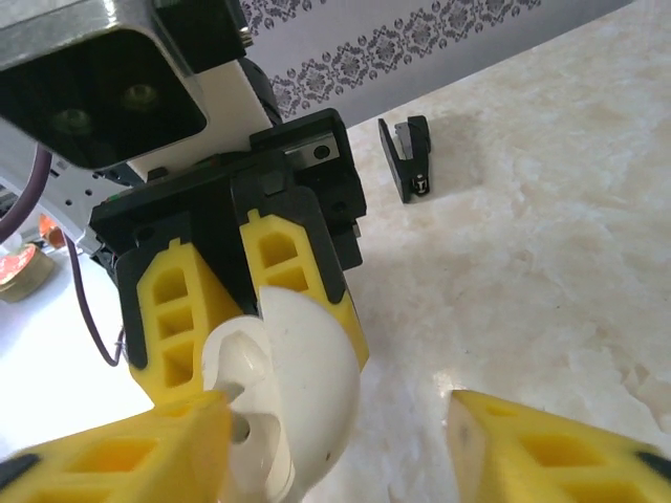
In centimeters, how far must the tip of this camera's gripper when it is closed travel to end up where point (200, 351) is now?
4.5

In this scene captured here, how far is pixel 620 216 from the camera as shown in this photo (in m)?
0.374

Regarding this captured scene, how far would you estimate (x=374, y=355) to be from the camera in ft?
1.214

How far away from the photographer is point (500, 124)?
1.733ft

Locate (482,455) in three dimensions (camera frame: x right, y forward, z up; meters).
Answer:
(0.027, 0.074, -0.036)

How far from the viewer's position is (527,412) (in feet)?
0.255

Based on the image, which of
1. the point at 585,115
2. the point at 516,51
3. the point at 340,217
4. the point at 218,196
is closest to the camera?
the point at 218,196

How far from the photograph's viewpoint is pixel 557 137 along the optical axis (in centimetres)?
47.3

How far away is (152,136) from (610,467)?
0.124 metres

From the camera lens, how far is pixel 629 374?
28.6cm

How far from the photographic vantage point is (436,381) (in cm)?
33.3

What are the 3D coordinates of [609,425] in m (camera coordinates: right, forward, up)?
(0.182, 0.271, -0.113)

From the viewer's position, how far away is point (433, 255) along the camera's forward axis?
42.3cm

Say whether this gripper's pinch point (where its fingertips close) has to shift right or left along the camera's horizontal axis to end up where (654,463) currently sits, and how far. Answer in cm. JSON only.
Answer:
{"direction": "right", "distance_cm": 4.7}

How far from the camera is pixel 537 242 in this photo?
0.388 m

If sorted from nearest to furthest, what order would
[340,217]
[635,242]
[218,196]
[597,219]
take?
[218,196] < [340,217] < [635,242] < [597,219]

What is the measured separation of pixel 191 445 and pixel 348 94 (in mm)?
679

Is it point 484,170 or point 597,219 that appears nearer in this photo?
point 597,219

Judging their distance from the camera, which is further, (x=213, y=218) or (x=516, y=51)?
(x=516, y=51)

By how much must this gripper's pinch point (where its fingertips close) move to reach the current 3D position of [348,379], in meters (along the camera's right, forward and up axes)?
(0.002, -0.002, 0.008)

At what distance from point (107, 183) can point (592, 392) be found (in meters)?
0.423

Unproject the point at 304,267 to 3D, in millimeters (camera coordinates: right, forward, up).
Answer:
(-9, 120, -3)

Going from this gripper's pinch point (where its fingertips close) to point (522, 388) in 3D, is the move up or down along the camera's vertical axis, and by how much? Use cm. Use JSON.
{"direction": "down", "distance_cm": 6.4}

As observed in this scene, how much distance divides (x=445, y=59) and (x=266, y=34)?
0.287 m

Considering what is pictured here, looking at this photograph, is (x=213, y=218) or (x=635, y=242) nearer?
(x=213, y=218)

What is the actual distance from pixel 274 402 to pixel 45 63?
89 mm

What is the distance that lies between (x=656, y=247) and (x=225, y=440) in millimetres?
387
